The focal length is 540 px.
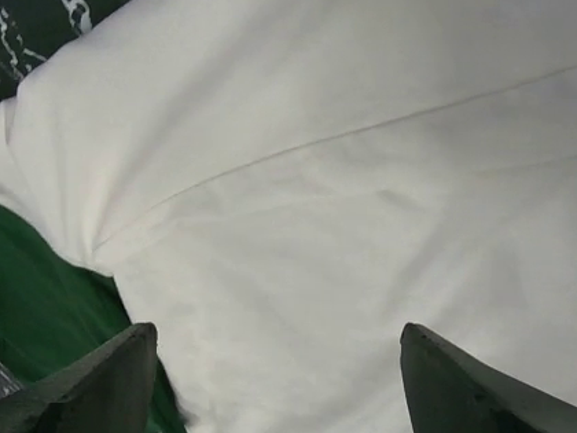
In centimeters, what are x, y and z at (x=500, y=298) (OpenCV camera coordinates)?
(8.7, 3.4, 21.9)

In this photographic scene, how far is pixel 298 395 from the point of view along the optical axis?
31.9 centimetres

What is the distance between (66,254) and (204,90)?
18.1 cm

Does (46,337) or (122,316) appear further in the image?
(46,337)

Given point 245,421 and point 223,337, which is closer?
point 223,337

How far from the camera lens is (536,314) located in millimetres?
214

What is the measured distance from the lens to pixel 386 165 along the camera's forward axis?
0.217 metres

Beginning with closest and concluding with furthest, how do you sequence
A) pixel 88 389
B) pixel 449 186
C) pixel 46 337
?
pixel 88 389 → pixel 449 186 → pixel 46 337

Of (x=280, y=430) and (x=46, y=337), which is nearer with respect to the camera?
(x=280, y=430)

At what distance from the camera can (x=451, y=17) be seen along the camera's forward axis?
0.180m

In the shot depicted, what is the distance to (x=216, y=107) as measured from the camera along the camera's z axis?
248mm

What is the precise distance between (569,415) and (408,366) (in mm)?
60

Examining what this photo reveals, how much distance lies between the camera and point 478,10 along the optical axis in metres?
0.175

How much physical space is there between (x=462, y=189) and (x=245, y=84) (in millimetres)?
100

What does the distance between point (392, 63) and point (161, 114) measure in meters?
0.121

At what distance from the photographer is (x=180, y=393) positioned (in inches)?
15.45

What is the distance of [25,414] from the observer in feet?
0.267

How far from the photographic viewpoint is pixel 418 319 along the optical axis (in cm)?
24.6

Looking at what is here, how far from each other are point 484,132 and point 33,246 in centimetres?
32.4

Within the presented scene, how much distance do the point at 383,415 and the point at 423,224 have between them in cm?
12.7

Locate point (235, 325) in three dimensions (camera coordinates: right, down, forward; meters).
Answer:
(-0.032, 0.065, 0.318)

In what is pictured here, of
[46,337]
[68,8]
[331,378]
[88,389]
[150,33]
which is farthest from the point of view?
[46,337]

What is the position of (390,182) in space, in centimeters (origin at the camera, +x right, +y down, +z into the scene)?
(4.1, -1.4, 22.0)
